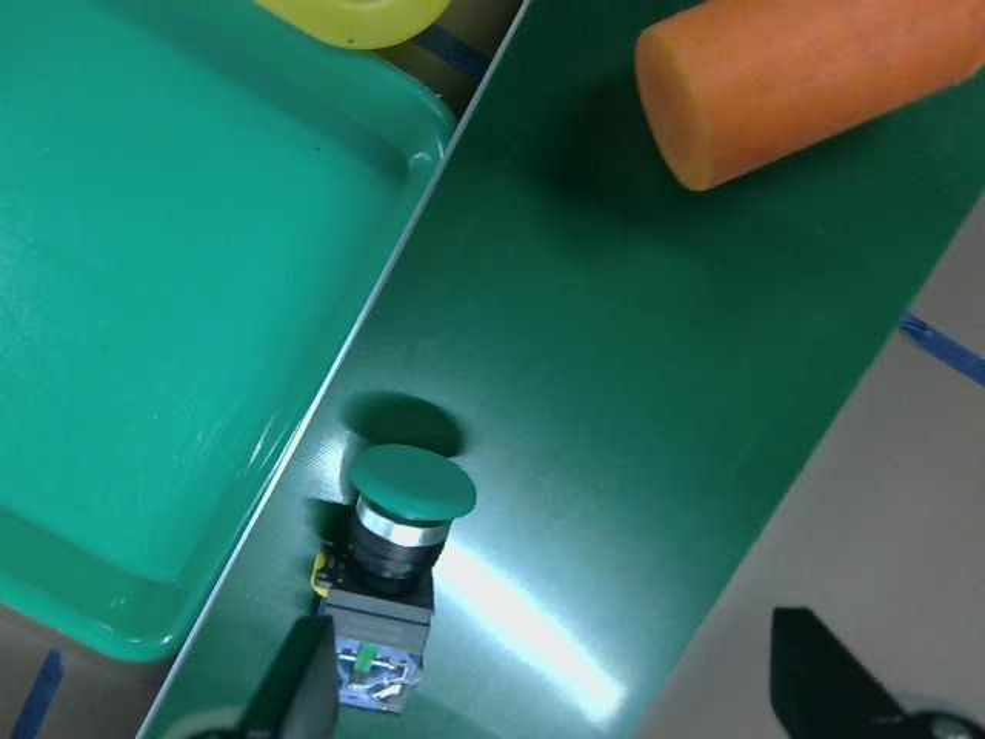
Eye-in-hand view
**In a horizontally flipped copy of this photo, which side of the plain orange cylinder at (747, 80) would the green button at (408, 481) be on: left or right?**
Right

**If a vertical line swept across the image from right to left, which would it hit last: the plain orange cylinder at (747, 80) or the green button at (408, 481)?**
The green button

